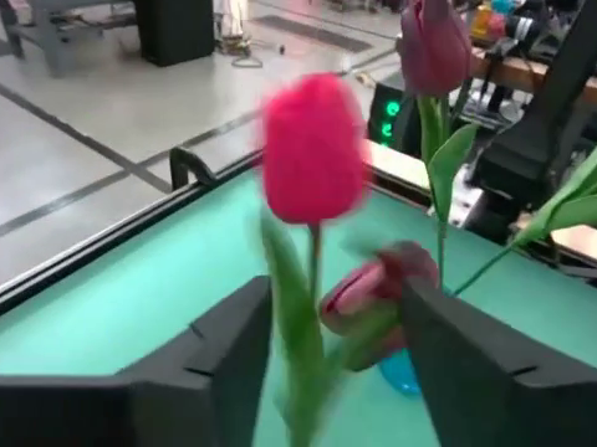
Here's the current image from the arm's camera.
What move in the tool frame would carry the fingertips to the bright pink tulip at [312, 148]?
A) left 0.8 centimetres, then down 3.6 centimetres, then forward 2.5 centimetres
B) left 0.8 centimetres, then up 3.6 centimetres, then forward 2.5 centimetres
B
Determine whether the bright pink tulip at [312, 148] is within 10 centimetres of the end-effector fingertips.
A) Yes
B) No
A
